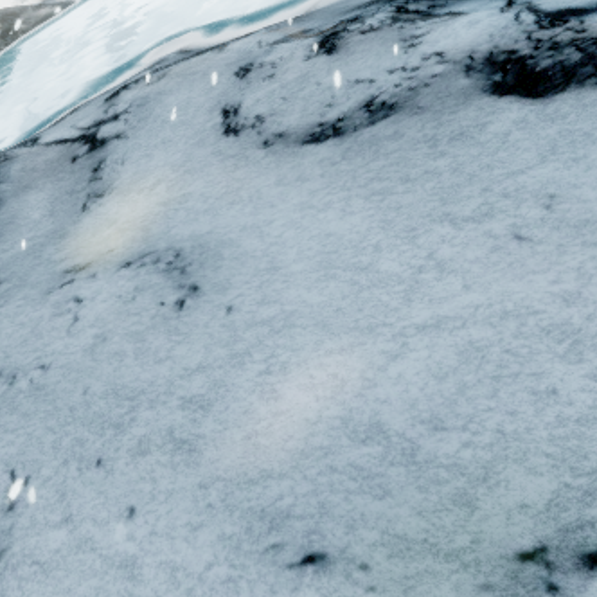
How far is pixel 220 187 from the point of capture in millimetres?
4356

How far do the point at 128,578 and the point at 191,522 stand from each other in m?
0.32

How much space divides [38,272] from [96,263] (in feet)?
2.01

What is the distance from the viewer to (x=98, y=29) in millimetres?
13436

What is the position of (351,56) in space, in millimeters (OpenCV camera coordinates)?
(395, -1991, 4900)

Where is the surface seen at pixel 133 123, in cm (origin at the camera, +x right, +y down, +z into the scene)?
(-180, -191, 604)

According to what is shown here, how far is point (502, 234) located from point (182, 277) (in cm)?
181

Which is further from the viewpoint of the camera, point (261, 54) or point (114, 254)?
point (261, 54)

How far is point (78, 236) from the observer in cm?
460

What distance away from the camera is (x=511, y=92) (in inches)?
150

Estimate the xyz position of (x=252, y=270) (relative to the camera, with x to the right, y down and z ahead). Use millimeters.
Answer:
(-296, -169, 3474)

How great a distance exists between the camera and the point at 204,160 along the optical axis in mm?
4770

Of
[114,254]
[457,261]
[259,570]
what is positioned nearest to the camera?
[259,570]

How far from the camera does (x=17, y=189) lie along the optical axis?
19.8 feet

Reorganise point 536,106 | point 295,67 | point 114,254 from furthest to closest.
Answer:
point 295,67 > point 114,254 > point 536,106

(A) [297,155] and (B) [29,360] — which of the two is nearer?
(B) [29,360]

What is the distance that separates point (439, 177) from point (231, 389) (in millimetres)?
1789

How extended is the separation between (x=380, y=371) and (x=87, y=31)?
47.0ft

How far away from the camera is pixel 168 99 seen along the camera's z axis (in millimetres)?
6091

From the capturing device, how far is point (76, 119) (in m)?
6.99

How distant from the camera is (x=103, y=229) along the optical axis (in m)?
4.52

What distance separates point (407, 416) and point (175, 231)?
7.62 ft

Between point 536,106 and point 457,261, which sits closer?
point 457,261
